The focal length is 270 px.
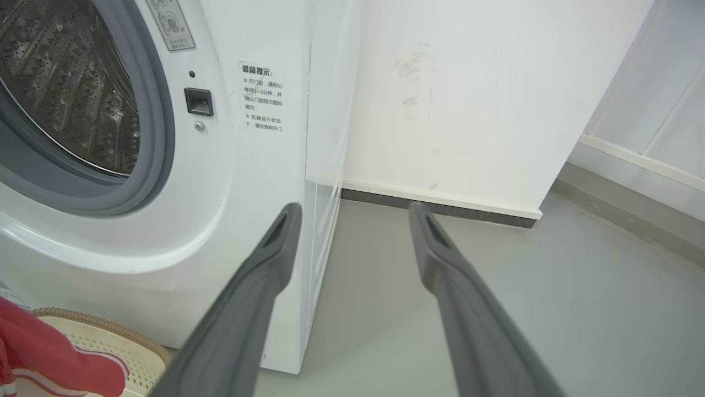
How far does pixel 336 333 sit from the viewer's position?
58.0 centimetres

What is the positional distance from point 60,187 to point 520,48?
97.3cm

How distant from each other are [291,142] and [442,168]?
0.751 meters

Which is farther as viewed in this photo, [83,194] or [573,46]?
[573,46]

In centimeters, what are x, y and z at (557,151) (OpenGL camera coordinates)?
(63.7, 13.6, -82.8)

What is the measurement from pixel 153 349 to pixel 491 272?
2.606 ft

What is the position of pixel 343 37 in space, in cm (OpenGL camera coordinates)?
(-1.0, 19.6, -33.4)

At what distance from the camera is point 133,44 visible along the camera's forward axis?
0.703 feet

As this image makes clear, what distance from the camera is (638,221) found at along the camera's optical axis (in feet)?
3.324

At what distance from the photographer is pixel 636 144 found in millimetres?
1128

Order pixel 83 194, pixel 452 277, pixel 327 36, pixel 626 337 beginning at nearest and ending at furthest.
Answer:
pixel 452 277 → pixel 327 36 → pixel 83 194 → pixel 626 337

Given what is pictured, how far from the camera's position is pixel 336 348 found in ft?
1.822

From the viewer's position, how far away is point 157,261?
0.352m

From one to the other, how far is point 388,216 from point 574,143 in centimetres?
61.2

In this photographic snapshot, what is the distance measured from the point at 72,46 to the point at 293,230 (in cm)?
72.9

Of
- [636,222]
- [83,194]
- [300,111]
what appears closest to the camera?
[300,111]

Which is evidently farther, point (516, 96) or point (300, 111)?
point (516, 96)

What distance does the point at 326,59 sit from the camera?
254 millimetres

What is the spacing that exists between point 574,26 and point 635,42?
67.2 cm

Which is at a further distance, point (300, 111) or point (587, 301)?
point (587, 301)

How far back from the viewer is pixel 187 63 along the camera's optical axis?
221mm

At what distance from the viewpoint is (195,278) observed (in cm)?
34.8

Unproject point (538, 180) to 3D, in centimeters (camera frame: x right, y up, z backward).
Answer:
(61.4, 5.1, -88.0)
